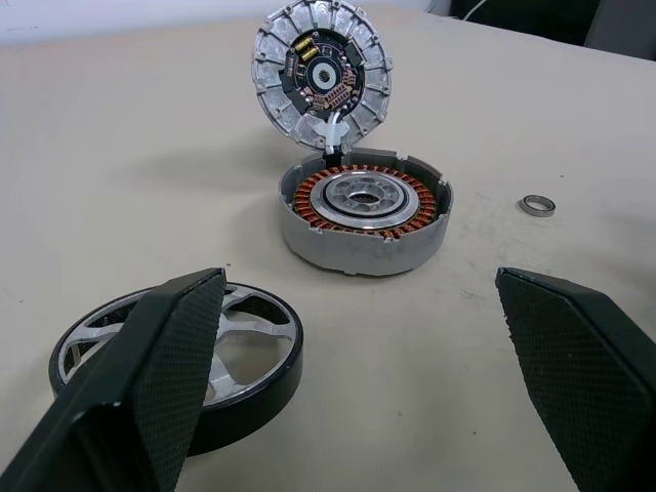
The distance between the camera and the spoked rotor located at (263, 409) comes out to 12.7 cm.
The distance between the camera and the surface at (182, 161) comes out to 29.6 cm.
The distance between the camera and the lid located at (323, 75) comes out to 24.5 cm.
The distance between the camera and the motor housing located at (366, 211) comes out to 20.7 cm.
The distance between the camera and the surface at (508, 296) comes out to 9.9 cm.
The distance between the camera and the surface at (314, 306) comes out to 18.6 cm.
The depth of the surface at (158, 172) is 28.2 cm.
